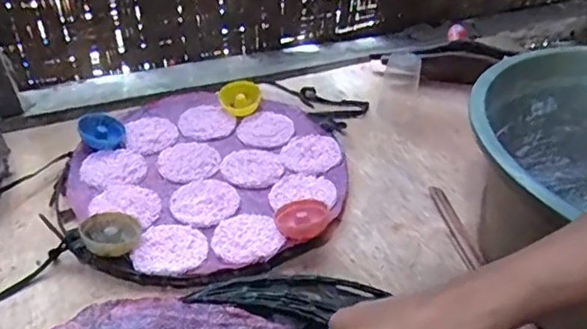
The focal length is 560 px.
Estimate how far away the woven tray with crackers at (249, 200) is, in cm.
72.5
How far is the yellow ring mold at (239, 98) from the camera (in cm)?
84.3
